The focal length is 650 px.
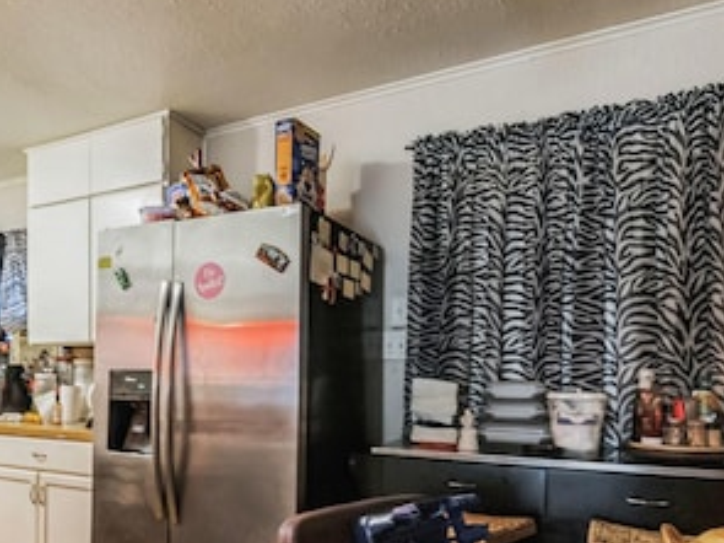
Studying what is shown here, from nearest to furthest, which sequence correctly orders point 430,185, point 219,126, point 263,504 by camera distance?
point 263,504
point 430,185
point 219,126

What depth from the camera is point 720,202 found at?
2.44 meters

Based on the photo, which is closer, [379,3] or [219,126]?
[379,3]

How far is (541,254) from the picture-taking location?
2612mm

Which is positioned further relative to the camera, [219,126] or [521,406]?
[219,126]

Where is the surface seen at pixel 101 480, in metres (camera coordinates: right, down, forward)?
(-1.05, 0.84, 2.40)

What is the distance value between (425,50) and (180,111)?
1.16 m

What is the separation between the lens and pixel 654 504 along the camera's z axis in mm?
2012

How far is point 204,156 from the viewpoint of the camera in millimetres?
3345

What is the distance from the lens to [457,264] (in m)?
2.71

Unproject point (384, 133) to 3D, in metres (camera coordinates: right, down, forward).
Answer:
(0.06, -0.58, 3.03)

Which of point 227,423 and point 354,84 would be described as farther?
point 354,84

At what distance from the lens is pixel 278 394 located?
2189 millimetres

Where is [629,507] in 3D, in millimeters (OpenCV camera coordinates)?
(756, 705, 2041)

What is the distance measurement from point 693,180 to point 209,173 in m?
1.70

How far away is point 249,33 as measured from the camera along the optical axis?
8.13 feet

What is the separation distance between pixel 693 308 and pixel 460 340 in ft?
2.43

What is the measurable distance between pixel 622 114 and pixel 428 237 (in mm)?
754

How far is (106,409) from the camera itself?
2422 millimetres

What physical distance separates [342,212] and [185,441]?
51.3 inches

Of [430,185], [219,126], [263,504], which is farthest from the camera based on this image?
[219,126]

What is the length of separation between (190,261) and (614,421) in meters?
1.58

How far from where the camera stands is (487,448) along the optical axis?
2392mm
